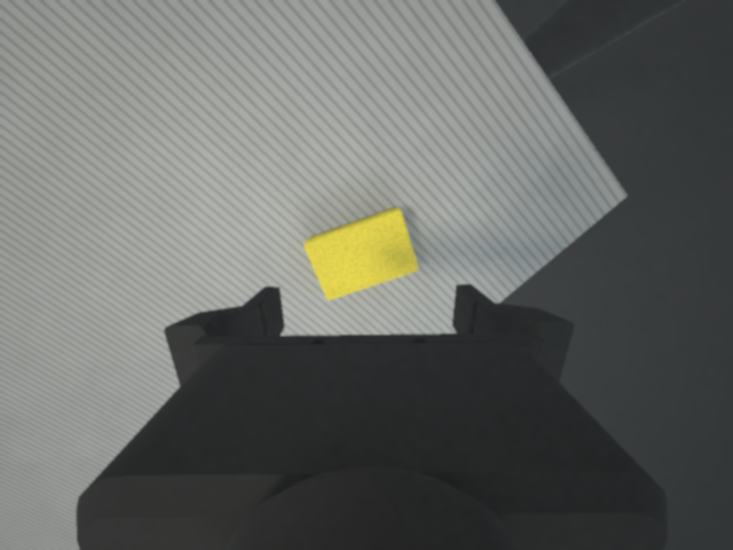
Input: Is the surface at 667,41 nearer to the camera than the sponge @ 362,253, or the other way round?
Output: The sponge @ 362,253
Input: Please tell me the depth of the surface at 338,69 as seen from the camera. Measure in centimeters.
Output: ~25.2 centimeters
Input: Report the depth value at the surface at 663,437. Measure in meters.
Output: ~1.584 meters
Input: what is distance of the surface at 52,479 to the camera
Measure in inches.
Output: ~15.9 inches
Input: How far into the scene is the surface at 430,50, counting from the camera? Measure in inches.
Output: ~9.8 inches
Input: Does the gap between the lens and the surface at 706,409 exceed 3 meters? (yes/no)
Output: No
